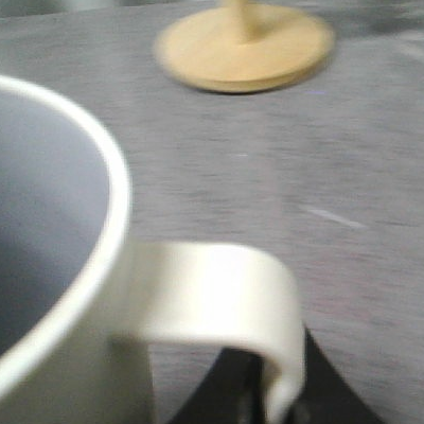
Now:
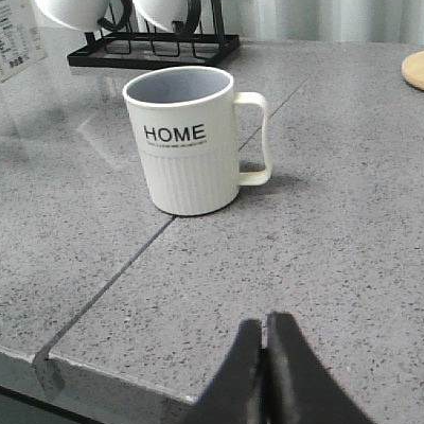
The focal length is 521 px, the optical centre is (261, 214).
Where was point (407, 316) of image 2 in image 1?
out of view
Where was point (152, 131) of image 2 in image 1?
out of view
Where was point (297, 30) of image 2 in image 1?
[9, 2]
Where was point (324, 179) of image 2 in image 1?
hidden
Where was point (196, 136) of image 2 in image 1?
out of view
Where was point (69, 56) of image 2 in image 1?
out of view
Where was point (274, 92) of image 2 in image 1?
out of view
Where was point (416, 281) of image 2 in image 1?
out of view
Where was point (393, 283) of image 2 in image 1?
out of view
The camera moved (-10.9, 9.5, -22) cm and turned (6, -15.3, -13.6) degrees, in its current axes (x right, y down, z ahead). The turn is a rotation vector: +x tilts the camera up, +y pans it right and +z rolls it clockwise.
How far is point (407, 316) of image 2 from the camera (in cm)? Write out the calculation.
In image 1: out of view, so can't triangulate
Depth ~ 31.4 cm
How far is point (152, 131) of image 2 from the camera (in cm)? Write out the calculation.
In image 1: out of view, so can't triangulate
Depth ~ 37.0 cm
